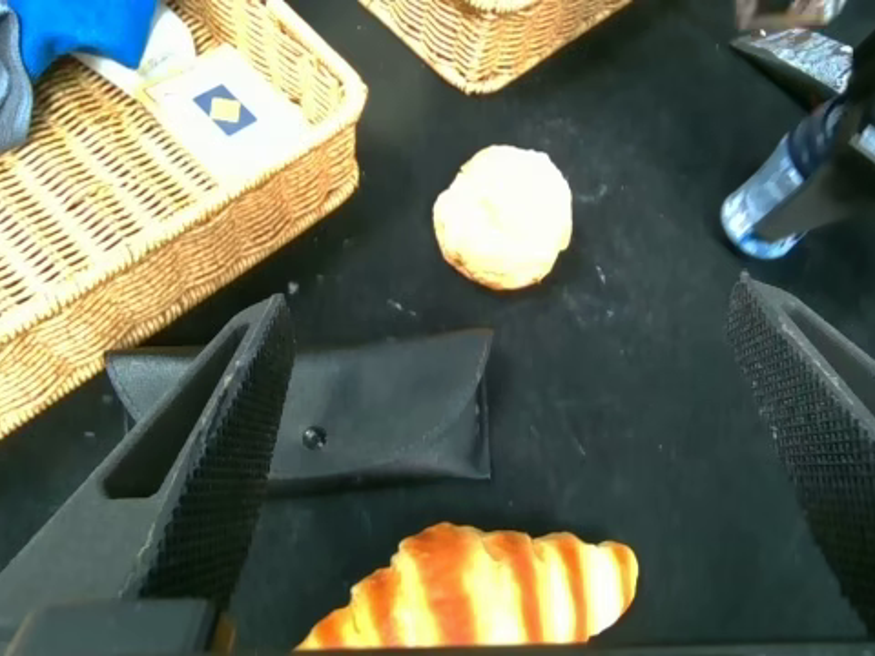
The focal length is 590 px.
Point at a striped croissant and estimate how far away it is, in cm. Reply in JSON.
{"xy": [476, 589], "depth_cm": 22.7}
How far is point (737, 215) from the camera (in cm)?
35.6
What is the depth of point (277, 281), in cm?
31.4
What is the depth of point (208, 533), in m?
0.077
